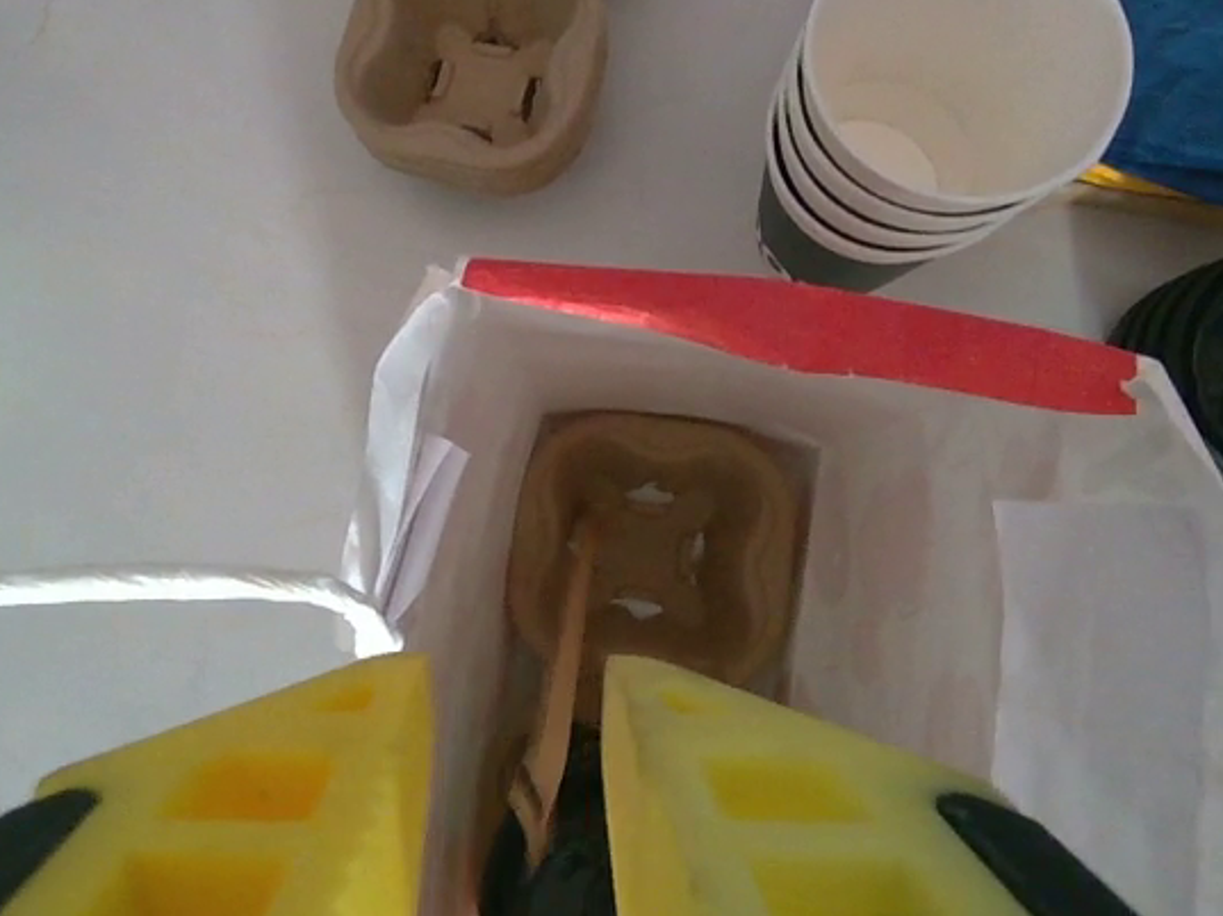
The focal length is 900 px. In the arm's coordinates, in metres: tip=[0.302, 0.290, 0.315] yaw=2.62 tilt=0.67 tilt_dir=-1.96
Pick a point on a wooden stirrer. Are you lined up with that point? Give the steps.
Wooden stirrer: pixel (563, 664)
Going straight down, the gripper lands at: (586, 593)
Gap right in the image ≈ -0.008 m
Gap up in the image ≈ -0.026 m
Image right, in the arm's axes = (cos(yaw), sin(yaw)) = (cos(2.62), sin(2.62)) = (-0.867, 0.498)
Image up, in the arm's axes = (-sin(yaw), cos(yaw)) = (-0.498, -0.867)
Move = gap right × image right + gap up × image up = -0.008 × (-0.867, 0.498) + (-0.026) × (-0.498, -0.867) = (0.020, 0.019) m
Goal = tip + move = (0.302, 0.290) + (0.020, 0.019) = (0.322, 0.309) m
Distance to move = √(0.020² + 0.019²) = 0.028 m
Lined up (within 0.02 m)? 0.028 ≥ 0.02, so no
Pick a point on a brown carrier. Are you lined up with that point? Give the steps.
Brown carrier: pixel (661, 538)
Going straight down, the gripper lands at: (586, 593)
Gap right in the image ≈ 0.032 m
Gap up in the image ≈ 0.023 m
Image right, in the arm's axes = (cos(yaw), sin(yaw)) = (cos(2.62), sin(2.62)) = (-0.867, 0.498)
Image up, in the arm's axes = (-sin(yaw), cos(yaw)) = (-0.498, -0.867)
Move = gap right × image right + gap up × image up = 0.032 × (-0.867, 0.498) + 0.023 × (-0.498, -0.867) = (-0.039, -0.004) m
Goal = tip + move = (0.302, 0.290) + (-0.039, -0.004) = (0.263, 0.286) m
Distance to move = √((-0.039)² + (-0.004)²) = 0.039 m
Lined up (within 0.02 m)? 0.039 ≥ 0.02, so no
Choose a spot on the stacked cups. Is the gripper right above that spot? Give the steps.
Stacked cups: pixel (946, 105)
Going straight down, the gripper lands at: (586, 593)
Gap right in the image ≈ 0.131 m
Gap up in the image ≈ 0.174 m
Image right, in the arm's axes = (cos(yaw), sin(yaw)) = (cos(2.62), sin(2.62)) = (-0.867, 0.498)
Image up, in the arm's axes = (-sin(yaw), cos(yaw)) = (-0.498, -0.867)
Move = gap right × image right + gap up × image up = 0.131 × (-0.867, 0.498) + 0.174 × (-0.498, -0.867) = (-0.200, -0.086) m
Goal = tip + move = (0.302, 0.290) + (-0.200, -0.086) = (0.102, 0.204) m
Distance to move = √((-0.200)² + (-0.086)²) = 0.218 m
Lined up (within 0.02 m)? 0.218 ≥ 0.02, so no
